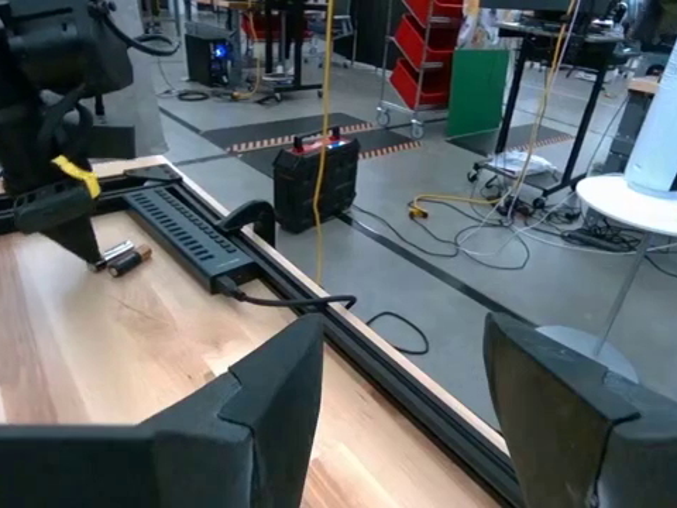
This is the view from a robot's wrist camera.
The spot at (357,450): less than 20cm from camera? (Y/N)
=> N.
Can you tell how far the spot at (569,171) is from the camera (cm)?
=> The depth is 278.7cm.
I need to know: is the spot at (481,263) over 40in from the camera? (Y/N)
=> Y.
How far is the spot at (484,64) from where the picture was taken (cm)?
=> I'd say 338.2cm.
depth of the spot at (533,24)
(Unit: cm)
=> Roughly 241.3cm from the viewpoint.
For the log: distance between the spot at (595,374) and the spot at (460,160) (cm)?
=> It's about 357.8cm.
